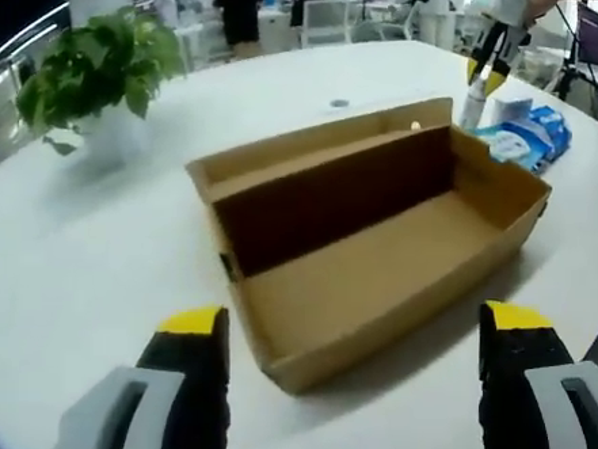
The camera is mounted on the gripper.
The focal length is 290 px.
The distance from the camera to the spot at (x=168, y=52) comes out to 45cm.
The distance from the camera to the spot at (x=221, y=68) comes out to 89cm.
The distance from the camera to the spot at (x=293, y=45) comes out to 260cm.
